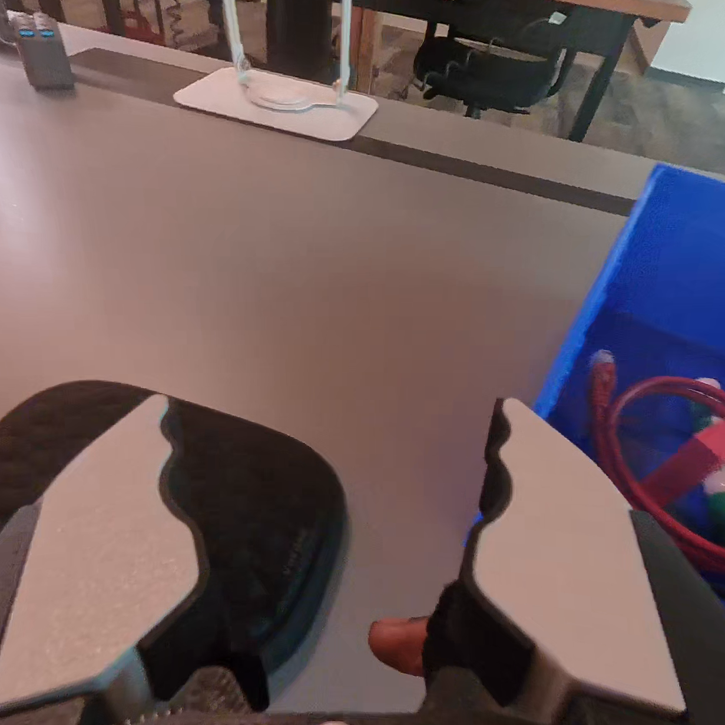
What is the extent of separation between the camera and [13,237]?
367mm

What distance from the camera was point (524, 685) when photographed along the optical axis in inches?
2.43

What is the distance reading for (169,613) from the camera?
0.203ft

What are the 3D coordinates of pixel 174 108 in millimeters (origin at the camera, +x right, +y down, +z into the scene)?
(-226, -290, 592)

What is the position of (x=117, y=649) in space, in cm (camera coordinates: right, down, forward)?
(-3.3, 3.8, 5.7)

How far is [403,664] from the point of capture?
0.573 feet

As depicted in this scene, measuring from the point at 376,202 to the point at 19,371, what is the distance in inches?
13.53

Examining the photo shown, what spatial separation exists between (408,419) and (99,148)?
43.2cm

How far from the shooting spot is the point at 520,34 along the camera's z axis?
1.58m

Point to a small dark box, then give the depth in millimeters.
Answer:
[42, 50], 553 millimeters

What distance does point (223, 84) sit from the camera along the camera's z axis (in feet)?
2.17

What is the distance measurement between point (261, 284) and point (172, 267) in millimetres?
70

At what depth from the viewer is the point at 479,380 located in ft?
1.07

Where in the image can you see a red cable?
[627, 472]

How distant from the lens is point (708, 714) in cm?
5.4
